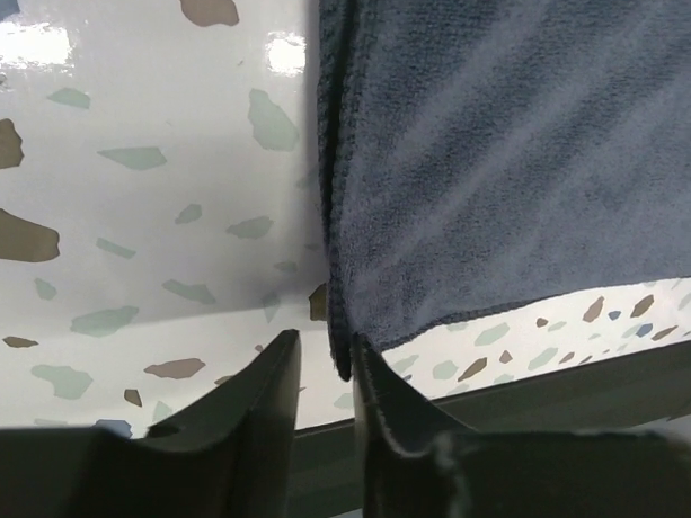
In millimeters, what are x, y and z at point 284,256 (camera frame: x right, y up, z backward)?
(-20, 1, -149)

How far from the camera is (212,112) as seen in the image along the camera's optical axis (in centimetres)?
11.2

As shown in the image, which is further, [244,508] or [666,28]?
[666,28]

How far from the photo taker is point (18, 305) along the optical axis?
129mm

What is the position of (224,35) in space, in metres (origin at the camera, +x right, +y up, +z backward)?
(-0.028, 0.052, -0.102)

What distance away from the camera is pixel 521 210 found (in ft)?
0.523

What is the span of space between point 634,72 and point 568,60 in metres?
0.028

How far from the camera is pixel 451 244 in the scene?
0.157m

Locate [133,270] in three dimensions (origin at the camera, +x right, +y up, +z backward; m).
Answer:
(-0.065, -0.004, -0.134)

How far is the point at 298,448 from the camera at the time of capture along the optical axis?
0.082 m

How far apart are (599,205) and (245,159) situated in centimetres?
13.8

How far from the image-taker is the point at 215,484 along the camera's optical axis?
0.043 metres

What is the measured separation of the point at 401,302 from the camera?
161 mm

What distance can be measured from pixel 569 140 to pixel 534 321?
0.363ft

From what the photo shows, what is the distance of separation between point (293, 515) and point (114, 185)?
0.301 feet

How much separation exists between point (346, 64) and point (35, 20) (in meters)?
0.067

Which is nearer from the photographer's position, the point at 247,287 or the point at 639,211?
the point at 247,287

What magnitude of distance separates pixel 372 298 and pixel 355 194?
41mm

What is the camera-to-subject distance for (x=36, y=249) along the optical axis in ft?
0.395

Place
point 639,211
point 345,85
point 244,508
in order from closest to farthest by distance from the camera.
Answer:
point 244,508
point 345,85
point 639,211

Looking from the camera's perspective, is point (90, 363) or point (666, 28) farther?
point (90, 363)

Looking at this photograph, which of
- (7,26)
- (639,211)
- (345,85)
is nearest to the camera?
(7,26)

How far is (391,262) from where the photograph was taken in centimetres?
15.1
